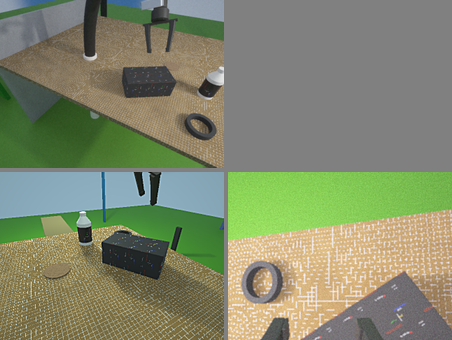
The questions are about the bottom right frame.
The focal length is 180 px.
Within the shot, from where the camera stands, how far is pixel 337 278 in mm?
385

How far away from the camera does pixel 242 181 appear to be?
1452 mm

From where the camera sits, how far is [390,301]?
263 millimetres

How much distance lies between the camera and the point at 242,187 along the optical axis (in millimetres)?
1437

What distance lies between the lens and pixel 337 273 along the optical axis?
388 mm

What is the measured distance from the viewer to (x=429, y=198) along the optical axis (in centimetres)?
105.6

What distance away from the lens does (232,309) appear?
433 millimetres

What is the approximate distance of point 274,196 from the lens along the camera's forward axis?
1336 millimetres
